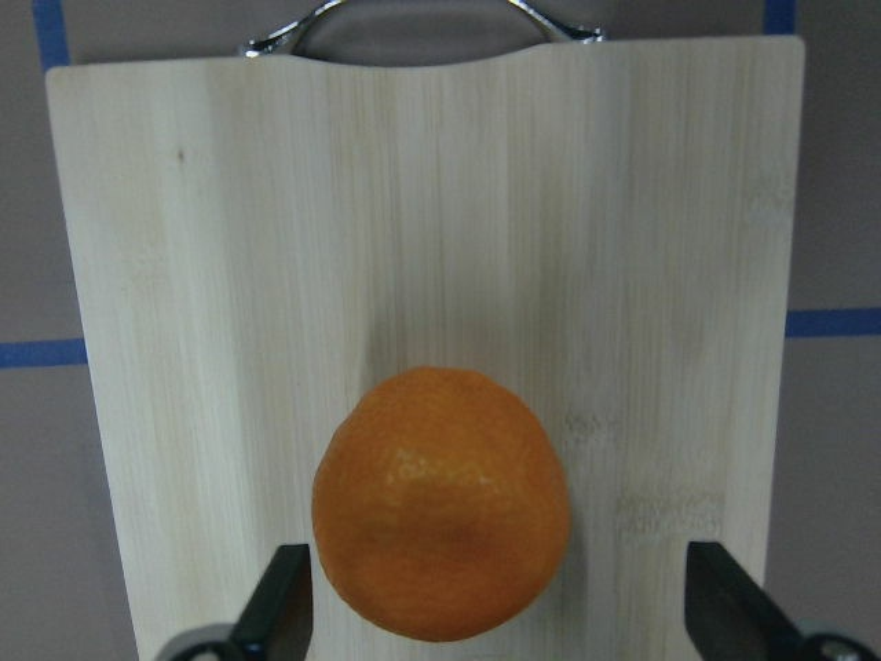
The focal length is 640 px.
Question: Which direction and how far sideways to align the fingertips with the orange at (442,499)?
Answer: Left by 0.5 inches

